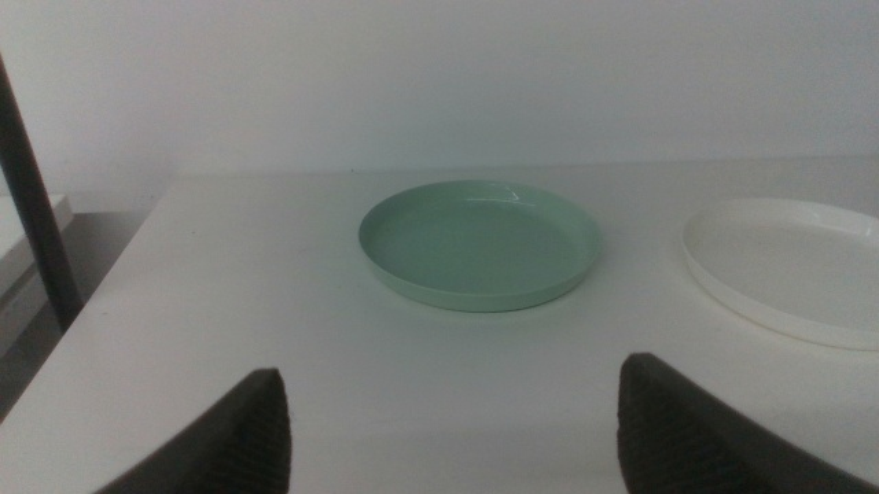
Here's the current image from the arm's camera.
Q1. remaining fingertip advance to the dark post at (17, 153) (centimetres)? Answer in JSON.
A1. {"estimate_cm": 28.8}

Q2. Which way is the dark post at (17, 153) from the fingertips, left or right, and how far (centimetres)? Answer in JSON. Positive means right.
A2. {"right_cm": -26.7}

